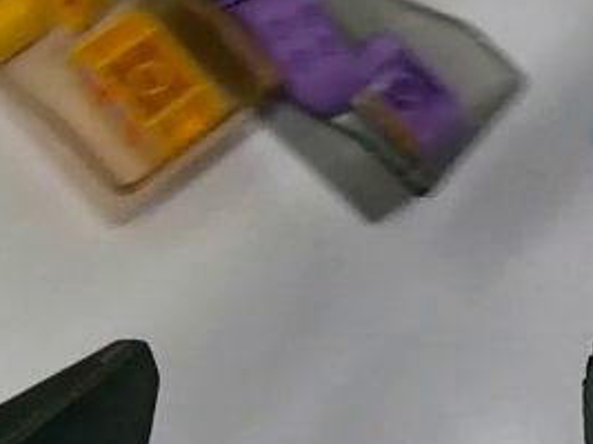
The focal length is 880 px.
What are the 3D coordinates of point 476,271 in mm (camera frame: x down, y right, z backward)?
(25, 89, -425)

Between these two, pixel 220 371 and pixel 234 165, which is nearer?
pixel 220 371

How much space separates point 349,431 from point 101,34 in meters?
0.200

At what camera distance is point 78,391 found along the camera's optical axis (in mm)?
121

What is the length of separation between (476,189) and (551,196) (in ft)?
0.144

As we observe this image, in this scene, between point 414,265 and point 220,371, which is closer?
point 220,371

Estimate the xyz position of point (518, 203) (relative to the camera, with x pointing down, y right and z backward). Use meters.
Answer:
(-0.010, 0.114, -0.442)

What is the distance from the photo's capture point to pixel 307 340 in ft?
1.295

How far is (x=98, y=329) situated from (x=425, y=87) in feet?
0.614

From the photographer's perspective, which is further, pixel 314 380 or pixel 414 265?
pixel 414 265

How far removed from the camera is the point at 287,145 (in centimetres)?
41.6

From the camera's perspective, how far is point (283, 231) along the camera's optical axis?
40.6 centimetres

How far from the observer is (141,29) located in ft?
1.231

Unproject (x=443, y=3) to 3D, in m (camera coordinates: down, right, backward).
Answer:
(-0.115, 0.078, -0.462)

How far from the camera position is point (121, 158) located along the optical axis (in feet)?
1.299

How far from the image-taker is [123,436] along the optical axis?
0.136 meters

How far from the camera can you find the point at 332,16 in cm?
43.8

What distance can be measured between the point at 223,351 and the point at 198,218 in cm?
6.1

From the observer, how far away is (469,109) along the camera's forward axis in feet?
1.353

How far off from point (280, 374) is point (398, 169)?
106 mm

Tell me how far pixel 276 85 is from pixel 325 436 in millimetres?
154
